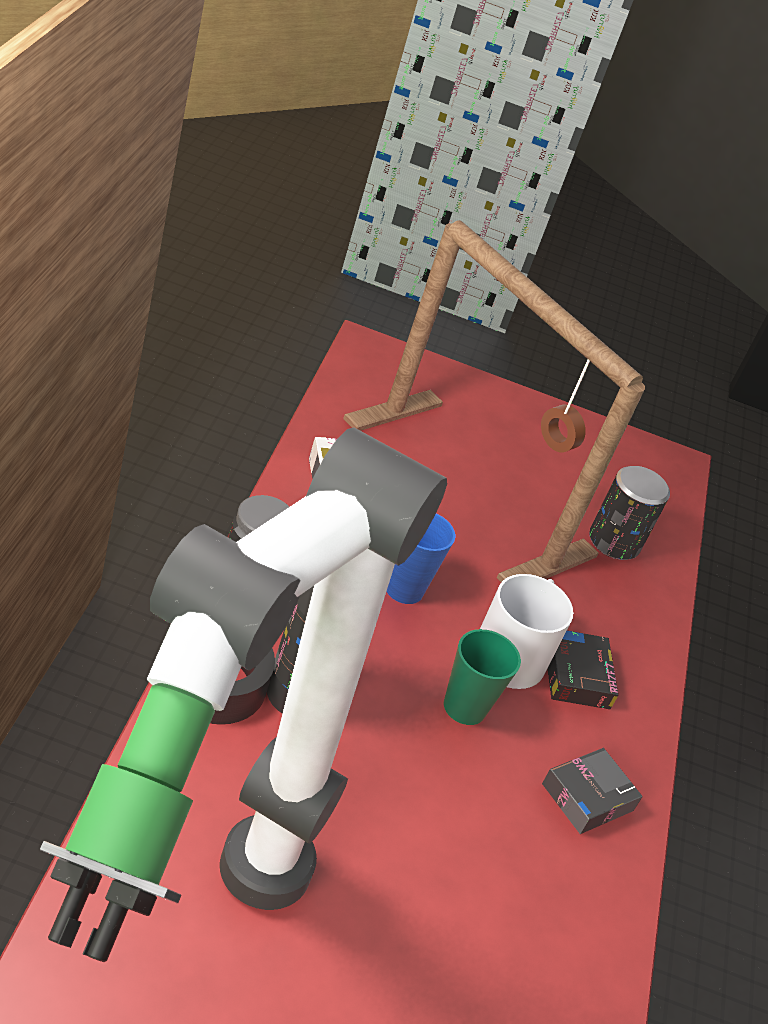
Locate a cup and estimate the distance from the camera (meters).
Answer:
(422, 563), 1.630 meters

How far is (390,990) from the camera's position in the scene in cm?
130.2

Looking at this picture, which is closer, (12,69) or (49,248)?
(12,69)

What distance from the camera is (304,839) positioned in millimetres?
1252

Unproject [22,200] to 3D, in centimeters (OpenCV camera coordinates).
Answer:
(-38.6, -33.3, 148.2)

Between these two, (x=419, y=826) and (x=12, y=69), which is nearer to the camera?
(x=12, y=69)

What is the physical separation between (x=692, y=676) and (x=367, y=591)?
1973 mm

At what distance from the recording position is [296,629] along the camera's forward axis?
1438 mm

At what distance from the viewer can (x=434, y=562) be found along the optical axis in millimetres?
1634

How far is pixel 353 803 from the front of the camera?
4.753ft

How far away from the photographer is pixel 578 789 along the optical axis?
4.933ft

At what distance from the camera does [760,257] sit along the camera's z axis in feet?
13.305

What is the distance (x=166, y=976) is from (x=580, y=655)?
641 mm

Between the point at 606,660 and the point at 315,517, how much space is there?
82.1 centimetres

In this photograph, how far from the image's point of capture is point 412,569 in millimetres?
1640

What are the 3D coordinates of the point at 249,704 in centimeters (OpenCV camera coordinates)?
(-14.3, 20.5, 147.7)

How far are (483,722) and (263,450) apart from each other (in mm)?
1540

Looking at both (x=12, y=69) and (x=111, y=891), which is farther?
(x=12, y=69)
